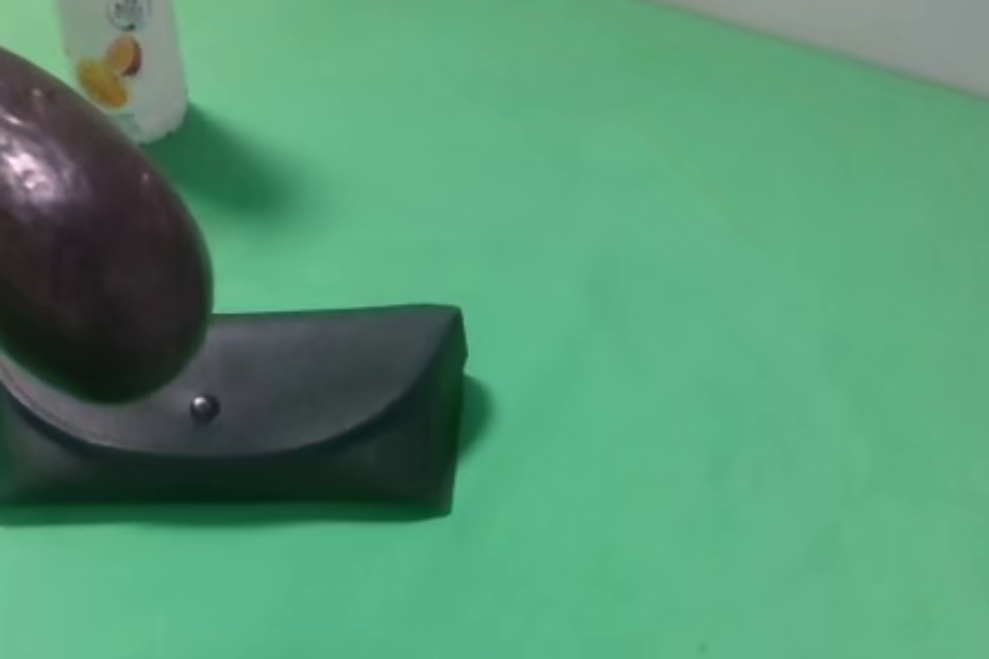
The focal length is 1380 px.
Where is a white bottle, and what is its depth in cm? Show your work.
Pixel: (119, 30)
Endpoints: (71, 64), (178, 45)
Apparent size = √((178 − 71)² + (64 − 45)²) = 109 px
Real size ≈ 4.8 cm
Distance from the camera = focal length × real size / apparent size = 1380 × 4.8 / 109 = 60.8 cm
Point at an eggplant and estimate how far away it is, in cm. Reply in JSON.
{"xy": [32, 214], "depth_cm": 23.1}
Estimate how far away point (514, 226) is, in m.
0.580
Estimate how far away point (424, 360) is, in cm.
47.9
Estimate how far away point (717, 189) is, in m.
0.589
